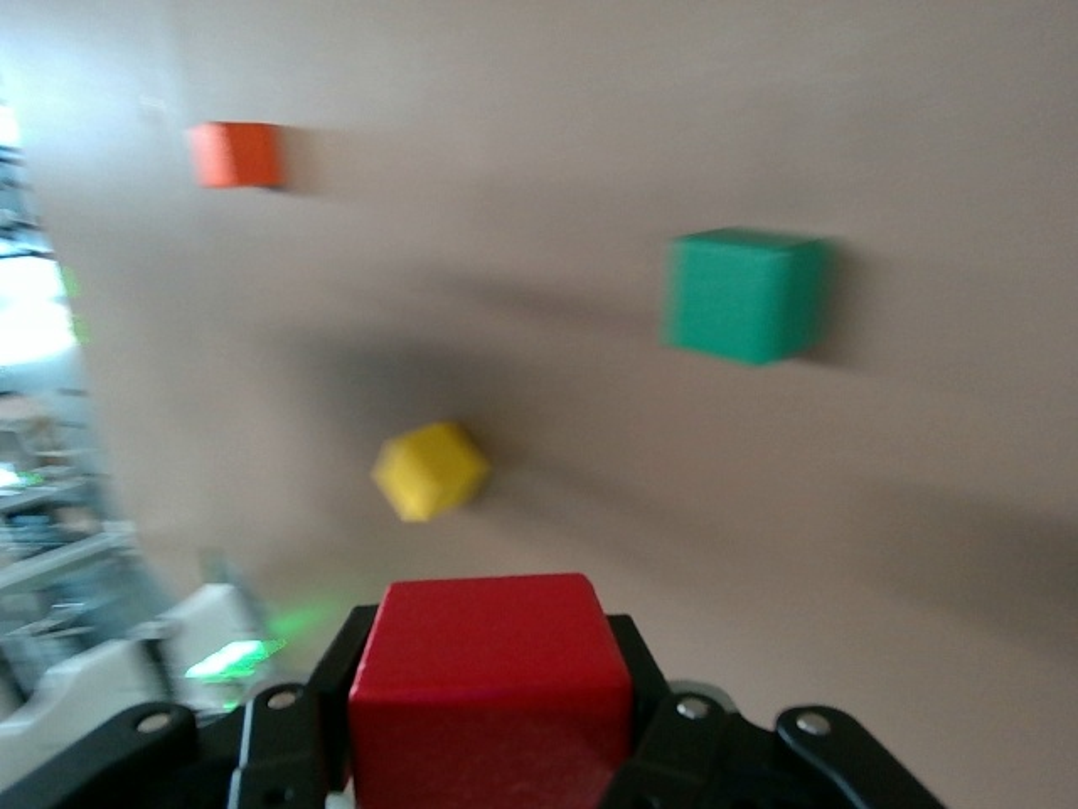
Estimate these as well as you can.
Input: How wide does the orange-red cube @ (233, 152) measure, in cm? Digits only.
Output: 5.0
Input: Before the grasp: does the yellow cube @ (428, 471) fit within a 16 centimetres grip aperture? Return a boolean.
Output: true
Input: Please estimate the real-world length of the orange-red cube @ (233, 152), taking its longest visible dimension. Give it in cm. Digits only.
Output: 7.6
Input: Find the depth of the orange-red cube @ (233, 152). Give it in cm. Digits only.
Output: 54.4
